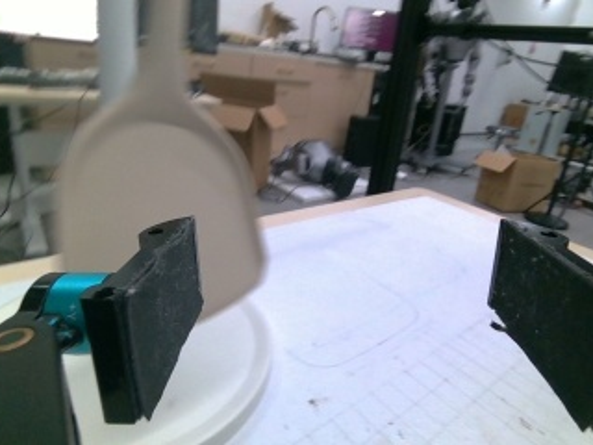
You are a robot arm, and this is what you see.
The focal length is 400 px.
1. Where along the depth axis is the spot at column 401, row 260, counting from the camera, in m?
Around 0.478 m.
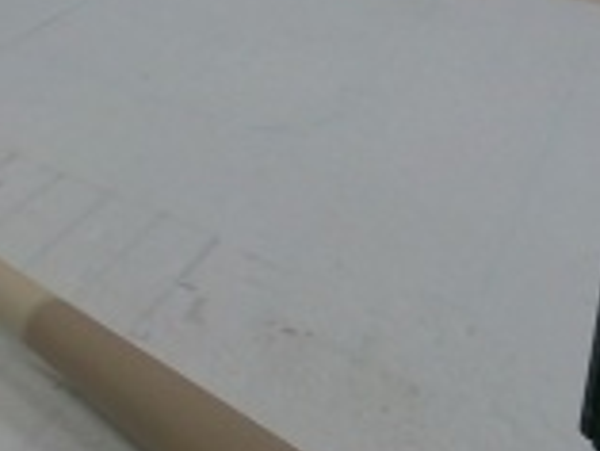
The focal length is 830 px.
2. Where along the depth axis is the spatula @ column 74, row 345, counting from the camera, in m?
Around 0.184 m.
